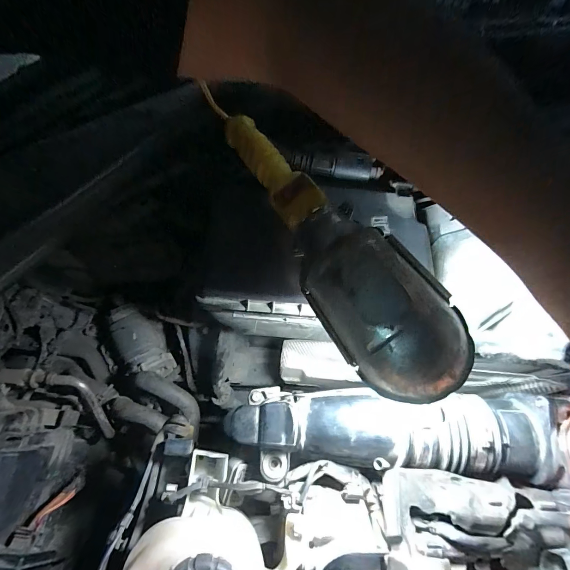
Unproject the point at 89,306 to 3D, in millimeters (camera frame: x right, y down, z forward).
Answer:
(-346, 38, 563)

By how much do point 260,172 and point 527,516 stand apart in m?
0.39

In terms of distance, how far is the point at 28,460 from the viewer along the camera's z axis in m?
0.35

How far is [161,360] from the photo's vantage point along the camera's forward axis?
0.56 metres

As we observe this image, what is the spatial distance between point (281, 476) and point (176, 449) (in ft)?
0.40

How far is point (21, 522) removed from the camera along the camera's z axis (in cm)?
35.2

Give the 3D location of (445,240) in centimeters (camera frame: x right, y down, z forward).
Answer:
(17.1, -4.8, 34.0)

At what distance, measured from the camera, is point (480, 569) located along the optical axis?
27.5 cm

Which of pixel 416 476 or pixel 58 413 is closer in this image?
pixel 416 476

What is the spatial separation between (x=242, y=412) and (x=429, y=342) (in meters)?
0.22

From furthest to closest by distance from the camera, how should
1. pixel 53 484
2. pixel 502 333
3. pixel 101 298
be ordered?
pixel 101 298 → pixel 53 484 → pixel 502 333

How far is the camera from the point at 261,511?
370 millimetres

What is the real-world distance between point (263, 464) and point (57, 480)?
0.976ft

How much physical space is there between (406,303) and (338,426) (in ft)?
0.54

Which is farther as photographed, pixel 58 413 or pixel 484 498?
pixel 58 413

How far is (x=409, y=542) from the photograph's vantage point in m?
0.27

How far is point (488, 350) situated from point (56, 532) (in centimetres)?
56.5

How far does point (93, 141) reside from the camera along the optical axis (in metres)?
0.40

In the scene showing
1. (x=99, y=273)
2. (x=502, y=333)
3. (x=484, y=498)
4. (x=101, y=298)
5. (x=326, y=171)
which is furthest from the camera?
(x=101, y=298)

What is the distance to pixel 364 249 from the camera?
229 mm

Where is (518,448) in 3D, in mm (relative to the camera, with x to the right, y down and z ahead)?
(217, 152, 295)

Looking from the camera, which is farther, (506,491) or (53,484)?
(53,484)

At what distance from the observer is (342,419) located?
1.022 feet
